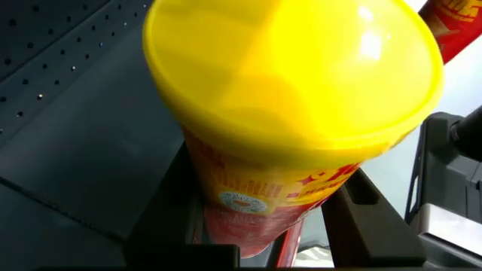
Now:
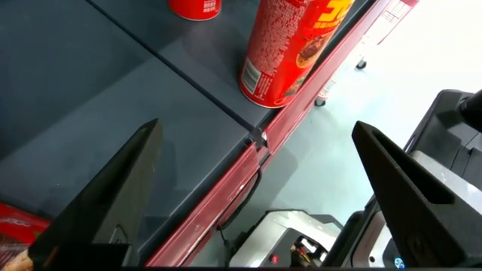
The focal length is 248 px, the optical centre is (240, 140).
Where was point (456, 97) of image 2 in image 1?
[443, 126]
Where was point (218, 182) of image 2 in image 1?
out of view
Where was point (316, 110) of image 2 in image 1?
hidden
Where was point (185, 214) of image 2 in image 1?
out of view
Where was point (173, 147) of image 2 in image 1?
out of view
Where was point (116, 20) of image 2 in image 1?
[55, 200]
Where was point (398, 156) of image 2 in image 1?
on the gripper
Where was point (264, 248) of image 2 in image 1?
out of view
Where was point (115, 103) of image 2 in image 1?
out of view
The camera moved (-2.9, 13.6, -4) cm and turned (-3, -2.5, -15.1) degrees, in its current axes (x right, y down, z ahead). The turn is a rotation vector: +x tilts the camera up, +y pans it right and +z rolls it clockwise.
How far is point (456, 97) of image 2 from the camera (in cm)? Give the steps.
Same point in image 1: (443, 126)
Lens distortion: small
With the camera's turn undone = (443, 126) rotated by (3, 2.5, 15.1) degrees = (460, 169)
Parallax in y = 169 − 97 = 72 px
Pixels from centre = 169 − 140 = 29 px
Depth = (focal length × move down − pixels from centre × move ahead) ÷ parallax = (248 × 13.6 − 29 × (-4)) ÷ 72 = (3372.8 − (-116)) ÷ 72 = 3488.8 ÷ 72 = 48.5 cm
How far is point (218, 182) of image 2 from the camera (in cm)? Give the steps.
Same point in image 1: out of view, so can't triangulate
Depth ≈ 22.6 cm
